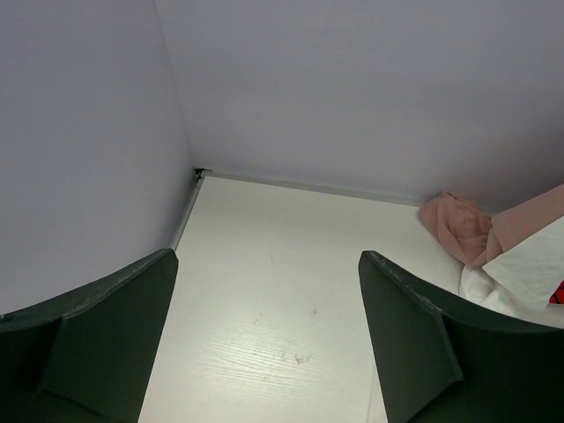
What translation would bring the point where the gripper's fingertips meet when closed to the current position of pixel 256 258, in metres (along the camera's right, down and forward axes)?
(-0.037, 0.066, 0.535)

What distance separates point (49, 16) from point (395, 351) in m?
0.426

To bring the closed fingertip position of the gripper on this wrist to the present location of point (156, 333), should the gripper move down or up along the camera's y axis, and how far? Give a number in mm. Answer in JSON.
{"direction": "down", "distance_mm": 26}

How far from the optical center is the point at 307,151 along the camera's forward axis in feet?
2.425

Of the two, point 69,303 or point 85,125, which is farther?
point 85,125

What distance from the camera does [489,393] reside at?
61 mm

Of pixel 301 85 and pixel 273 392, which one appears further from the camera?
pixel 301 85

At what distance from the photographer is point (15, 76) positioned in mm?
311

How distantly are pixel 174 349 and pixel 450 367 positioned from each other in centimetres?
58.0

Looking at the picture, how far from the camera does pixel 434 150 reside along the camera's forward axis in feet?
2.231

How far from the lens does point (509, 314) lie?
58.6 centimetres

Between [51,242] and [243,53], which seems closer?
[51,242]

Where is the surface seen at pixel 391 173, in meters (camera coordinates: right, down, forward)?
(0.246, -0.095, 0.747)

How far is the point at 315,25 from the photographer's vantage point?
531 mm

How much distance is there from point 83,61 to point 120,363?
0.413m

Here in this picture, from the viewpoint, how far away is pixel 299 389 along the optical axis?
0.543 metres

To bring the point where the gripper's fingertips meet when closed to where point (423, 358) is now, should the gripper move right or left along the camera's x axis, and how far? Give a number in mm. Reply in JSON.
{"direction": "right", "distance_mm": 41}

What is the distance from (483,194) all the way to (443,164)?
0.439ft

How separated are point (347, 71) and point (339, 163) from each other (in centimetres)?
21.4

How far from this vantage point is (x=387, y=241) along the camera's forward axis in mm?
714

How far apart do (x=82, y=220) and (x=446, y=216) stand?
652 mm

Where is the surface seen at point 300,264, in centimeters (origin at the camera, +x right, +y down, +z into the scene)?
(4.2, 9.4, 67.8)

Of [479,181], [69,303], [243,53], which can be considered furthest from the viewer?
[479,181]

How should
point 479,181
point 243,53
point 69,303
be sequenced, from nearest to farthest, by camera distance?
point 69,303, point 243,53, point 479,181

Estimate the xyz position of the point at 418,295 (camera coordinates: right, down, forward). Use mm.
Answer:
(37, 21, 91)

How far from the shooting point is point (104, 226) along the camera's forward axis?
1.617 ft

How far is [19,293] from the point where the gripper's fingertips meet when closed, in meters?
0.340
